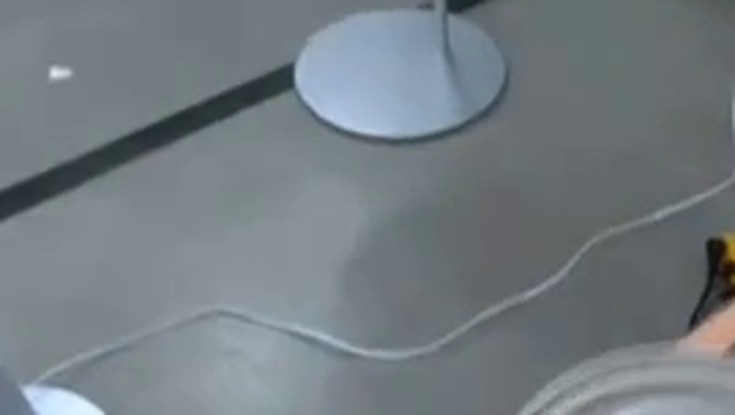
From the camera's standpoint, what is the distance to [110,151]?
67.51 inches

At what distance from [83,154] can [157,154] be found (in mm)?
129

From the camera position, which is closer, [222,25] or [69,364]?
[69,364]

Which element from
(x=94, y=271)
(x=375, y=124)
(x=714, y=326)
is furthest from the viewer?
(x=375, y=124)

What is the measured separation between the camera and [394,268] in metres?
1.444

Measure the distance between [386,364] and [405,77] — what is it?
674 mm

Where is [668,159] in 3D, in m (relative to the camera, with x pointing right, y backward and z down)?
(0.546, -1.565, -0.090)

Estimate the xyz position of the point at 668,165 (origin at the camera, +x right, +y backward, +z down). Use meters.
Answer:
(0.544, -1.558, -0.079)

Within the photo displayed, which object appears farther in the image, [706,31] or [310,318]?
[706,31]

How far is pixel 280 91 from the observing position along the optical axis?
1.803 metres

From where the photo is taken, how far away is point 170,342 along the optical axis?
4.546 feet

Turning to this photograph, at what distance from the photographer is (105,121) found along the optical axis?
5.840 ft

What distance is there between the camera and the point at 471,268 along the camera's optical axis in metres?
1.426

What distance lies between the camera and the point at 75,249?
154.5cm

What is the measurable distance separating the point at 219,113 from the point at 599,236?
758 mm

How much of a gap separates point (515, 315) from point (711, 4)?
39.00 inches

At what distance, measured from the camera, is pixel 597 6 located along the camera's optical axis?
1.936 meters

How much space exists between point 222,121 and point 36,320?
0.511m

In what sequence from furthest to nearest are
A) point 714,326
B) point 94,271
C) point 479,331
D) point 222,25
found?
1. point 222,25
2. point 94,271
3. point 479,331
4. point 714,326

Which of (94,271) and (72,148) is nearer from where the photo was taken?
(94,271)

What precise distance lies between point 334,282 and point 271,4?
0.815m

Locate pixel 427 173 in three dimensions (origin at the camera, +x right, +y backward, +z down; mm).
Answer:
(112, -1599, -58)

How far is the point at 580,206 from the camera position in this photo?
150.5 cm
